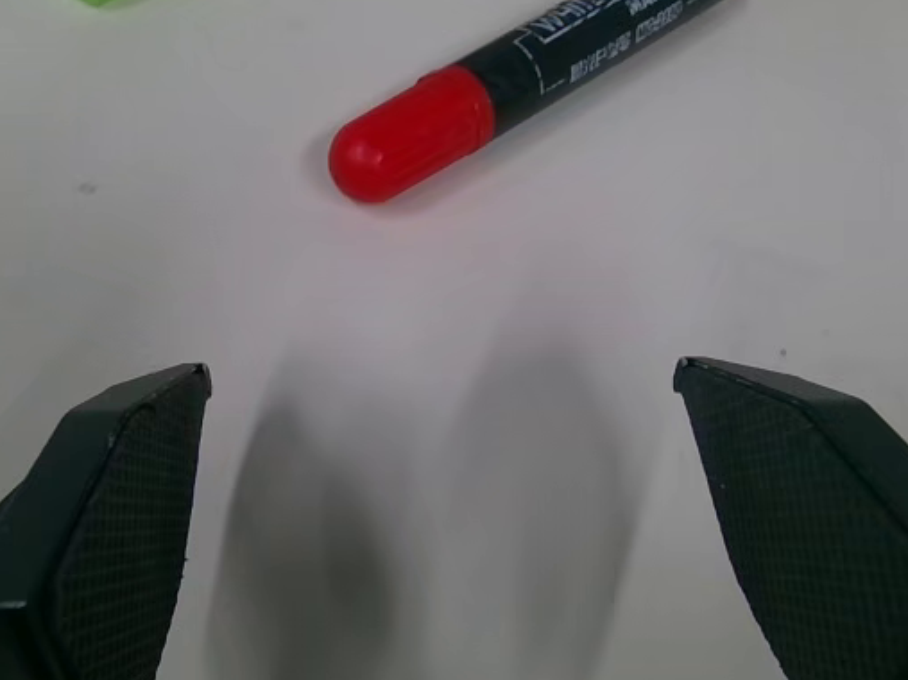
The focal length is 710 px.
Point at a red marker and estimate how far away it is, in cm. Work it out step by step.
Position in the image: (459, 108)
Opposite edges: (519, 28), (558, 98)
Size in the image = sqrt((558 - 519)**2 + (98 - 28)**2) = 80 px
Physical size ~ 1.7 cm
Distance from the camera = focal length * physical size / size in the image = 710 * 1.7 / 80 = 15.1 cm
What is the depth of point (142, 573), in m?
0.072
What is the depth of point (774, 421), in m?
0.078
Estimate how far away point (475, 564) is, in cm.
10.6
